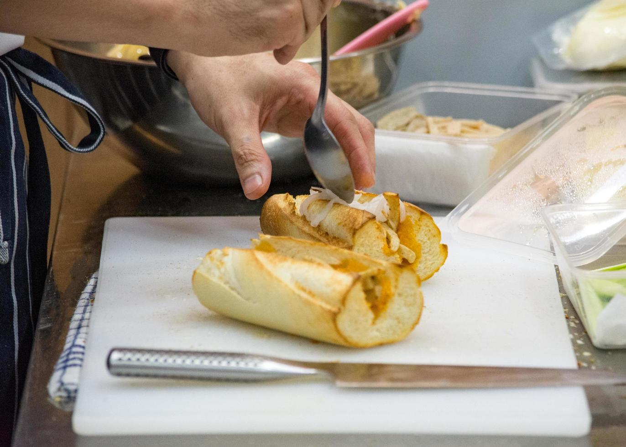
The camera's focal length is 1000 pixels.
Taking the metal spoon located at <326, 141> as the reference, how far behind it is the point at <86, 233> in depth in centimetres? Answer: 12 cm
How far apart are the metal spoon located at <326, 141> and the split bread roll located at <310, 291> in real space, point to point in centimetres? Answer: 13 cm
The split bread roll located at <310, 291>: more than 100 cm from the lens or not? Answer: no
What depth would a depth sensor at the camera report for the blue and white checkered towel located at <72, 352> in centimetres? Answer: 62 cm
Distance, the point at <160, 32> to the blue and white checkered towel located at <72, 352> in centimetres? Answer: 21 cm
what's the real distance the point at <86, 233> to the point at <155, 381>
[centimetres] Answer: 25 cm
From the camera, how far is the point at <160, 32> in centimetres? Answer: 63 cm
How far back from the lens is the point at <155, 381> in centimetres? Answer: 59 cm
